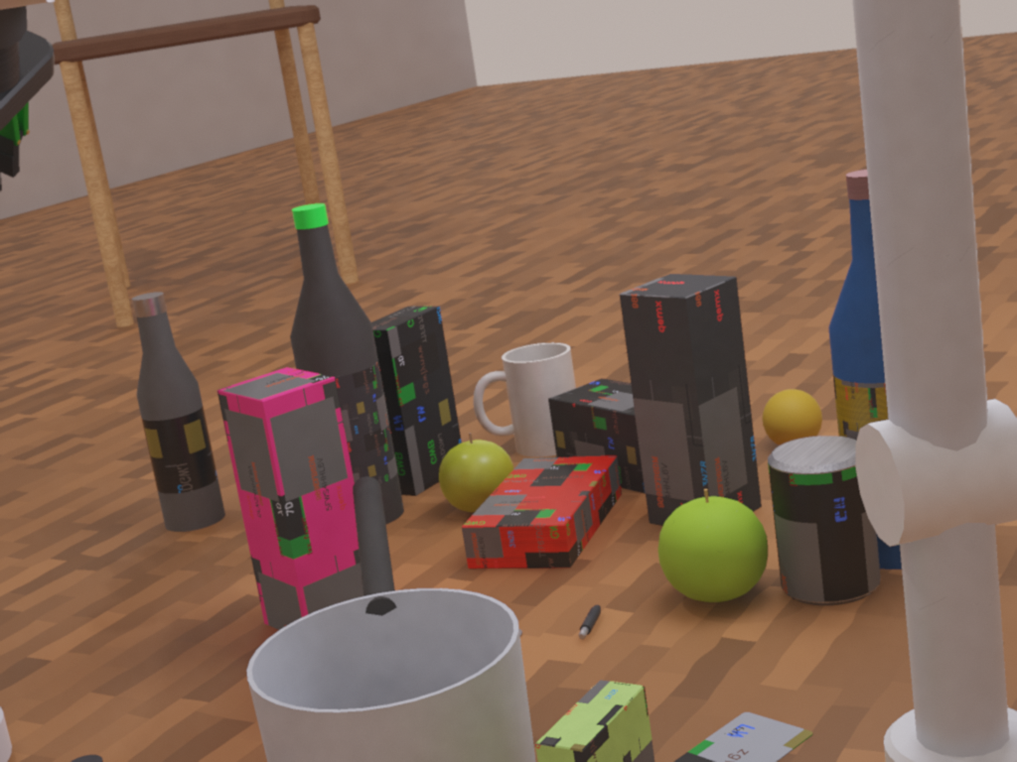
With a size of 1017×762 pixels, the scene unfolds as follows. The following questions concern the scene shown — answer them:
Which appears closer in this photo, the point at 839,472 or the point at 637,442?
the point at 839,472

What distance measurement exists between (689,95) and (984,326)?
10.000 feet

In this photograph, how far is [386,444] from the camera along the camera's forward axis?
1450 millimetres

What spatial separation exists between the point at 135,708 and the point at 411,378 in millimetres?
471

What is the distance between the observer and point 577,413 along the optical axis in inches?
58.11

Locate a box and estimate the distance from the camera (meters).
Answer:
(542,513), 1.310 meters

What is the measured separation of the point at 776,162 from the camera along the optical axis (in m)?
3.226

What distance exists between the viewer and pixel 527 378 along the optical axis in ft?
5.120

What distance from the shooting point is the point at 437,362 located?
5.063ft

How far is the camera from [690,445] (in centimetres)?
129.8

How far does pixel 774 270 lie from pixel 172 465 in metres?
1.060

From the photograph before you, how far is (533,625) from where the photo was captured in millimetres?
1189

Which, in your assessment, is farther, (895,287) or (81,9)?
(81,9)

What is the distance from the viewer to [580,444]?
148.6cm

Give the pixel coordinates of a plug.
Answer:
[589, 621]

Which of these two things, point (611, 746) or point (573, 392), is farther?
point (573, 392)

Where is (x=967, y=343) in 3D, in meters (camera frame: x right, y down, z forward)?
(0.235, -0.019, 0.796)

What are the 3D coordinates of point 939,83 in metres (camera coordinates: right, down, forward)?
(0.210, -0.145, 0.760)

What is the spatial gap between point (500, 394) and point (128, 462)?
1.428 feet
